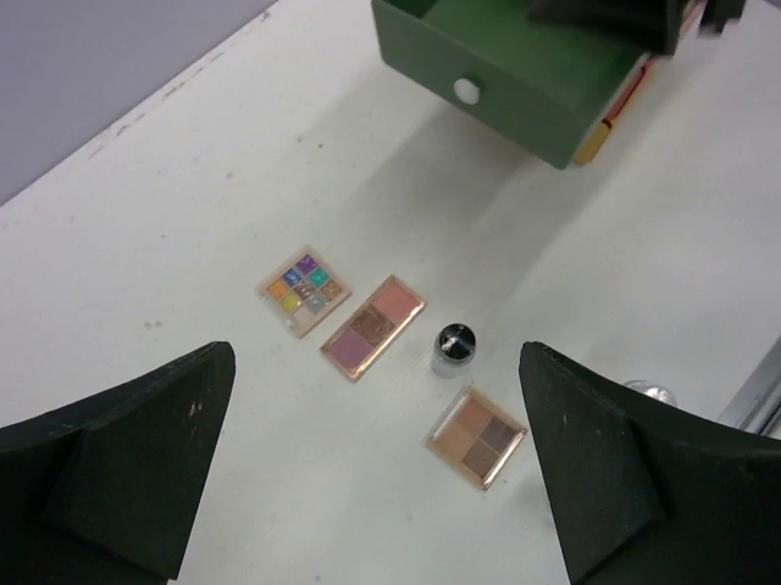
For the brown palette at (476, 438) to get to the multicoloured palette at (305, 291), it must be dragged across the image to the left.
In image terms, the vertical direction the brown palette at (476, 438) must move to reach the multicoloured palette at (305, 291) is up.
